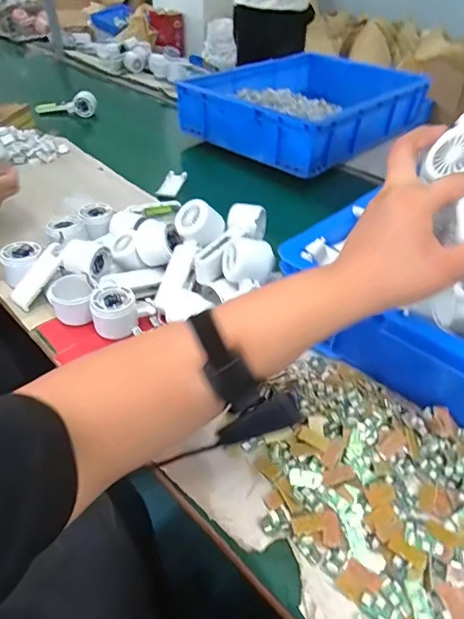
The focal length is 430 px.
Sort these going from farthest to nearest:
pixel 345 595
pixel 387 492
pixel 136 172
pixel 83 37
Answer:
pixel 83 37
pixel 136 172
pixel 387 492
pixel 345 595

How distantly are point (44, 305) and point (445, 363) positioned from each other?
52.1 centimetres

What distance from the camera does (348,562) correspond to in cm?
37.2

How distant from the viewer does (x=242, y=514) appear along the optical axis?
0.401m

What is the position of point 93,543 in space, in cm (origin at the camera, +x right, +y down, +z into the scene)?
(-16.7, 28.2, 52.2)

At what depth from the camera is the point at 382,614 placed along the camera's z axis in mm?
343

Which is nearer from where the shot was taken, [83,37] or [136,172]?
[136,172]

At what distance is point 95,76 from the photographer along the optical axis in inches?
60.41

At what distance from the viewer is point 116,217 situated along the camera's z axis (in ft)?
2.322

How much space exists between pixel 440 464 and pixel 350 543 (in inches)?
4.97

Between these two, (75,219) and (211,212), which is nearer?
(211,212)

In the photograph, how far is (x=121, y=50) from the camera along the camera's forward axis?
4.950 feet

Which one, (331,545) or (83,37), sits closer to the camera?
(331,545)

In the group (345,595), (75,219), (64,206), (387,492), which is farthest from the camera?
(64,206)

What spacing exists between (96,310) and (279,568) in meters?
0.352

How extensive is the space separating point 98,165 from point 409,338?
2.607ft

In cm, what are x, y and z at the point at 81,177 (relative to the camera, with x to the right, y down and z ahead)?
(-32.7, -28.6, 94.0)

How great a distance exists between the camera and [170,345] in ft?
1.100

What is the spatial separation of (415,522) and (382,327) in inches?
7.36

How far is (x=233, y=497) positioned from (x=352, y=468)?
0.392 ft

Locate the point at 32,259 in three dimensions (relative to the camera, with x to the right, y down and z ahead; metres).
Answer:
(-0.290, -0.073, 0.630)

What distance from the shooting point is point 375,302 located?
13.33 inches

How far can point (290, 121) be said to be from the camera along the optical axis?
33.72 inches
